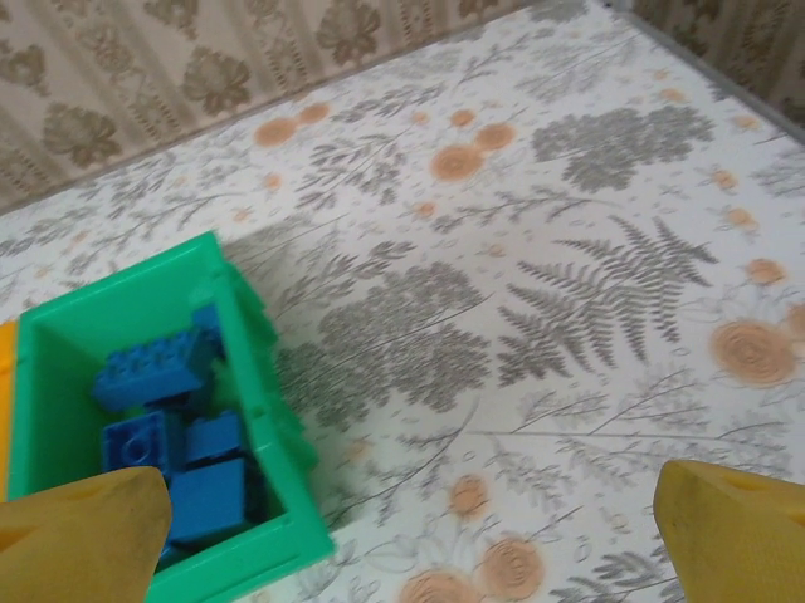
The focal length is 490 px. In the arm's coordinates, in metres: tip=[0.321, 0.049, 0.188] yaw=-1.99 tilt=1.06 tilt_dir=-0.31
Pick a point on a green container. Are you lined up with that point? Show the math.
Green container: pixel (146, 302)
Going straight down, the gripper lands at: (484, 579)
Gap right in the picture: about -0.176 m
Gap up in the picture: about 0.142 m
Picture right, in the arm's axes = (cos(yaw), sin(yaw)) = (cos(-1.99), sin(-1.99)) = (-0.407, -0.913)
Picture up, in the arm's axes = (-sin(yaw), cos(yaw)) = (0.913, -0.407)
Move = gap right * picture right + gap up * picture up = -0.176 * (-0.407, -0.913) + 0.142 * (0.913, -0.407) = (0.201, 0.103) m
New position = tip + move = (0.321, 0.049) + (0.201, 0.103) = (0.522, 0.152) m
Length of the move = sqrt(0.201^2 + 0.103^2) = 0.226 m
Lined up (within 0.02 m)? 0.226 >= 0.02, so no
